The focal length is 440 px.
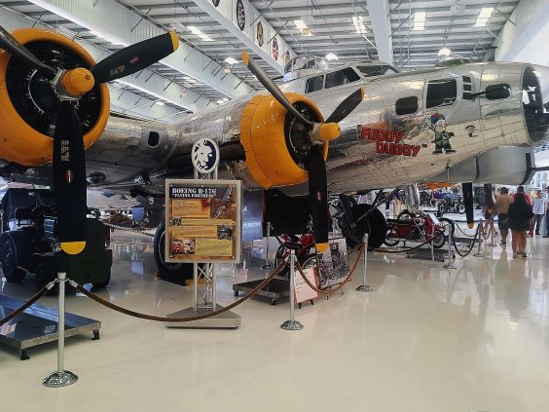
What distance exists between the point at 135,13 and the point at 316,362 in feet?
47.5

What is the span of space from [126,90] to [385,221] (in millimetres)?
18503

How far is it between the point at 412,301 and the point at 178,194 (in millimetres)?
3774

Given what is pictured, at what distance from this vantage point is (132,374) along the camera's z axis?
12.6ft

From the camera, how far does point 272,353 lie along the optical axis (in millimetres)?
4379

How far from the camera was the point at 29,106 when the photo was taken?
4365 mm

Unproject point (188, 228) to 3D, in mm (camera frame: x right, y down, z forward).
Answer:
(-1029, 269, 5319)

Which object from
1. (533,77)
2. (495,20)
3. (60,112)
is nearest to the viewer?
(60,112)

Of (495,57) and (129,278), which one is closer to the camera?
(129,278)

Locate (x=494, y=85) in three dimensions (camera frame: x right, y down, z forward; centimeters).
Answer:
(308, -169, 622)

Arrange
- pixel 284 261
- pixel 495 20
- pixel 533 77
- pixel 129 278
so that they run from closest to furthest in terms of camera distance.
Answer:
pixel 284 261 < pixel 533 77 < pixel 129 278 < pixel 495 20

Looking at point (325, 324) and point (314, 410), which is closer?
point (314, 410)

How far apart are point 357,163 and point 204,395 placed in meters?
4.38

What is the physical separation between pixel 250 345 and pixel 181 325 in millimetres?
1047

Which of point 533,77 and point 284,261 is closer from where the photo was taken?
point 284,261

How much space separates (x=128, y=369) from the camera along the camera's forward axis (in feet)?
13.0

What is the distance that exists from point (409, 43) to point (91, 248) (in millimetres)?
16731

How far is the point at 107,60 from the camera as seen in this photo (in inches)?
171

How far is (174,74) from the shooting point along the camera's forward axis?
23.3 m

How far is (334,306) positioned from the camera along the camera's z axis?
6.23 m

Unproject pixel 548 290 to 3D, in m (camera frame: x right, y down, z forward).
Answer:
(4.65, 1.44, 7.45)

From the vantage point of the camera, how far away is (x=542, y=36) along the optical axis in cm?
1783

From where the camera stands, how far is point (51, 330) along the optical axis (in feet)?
14.4
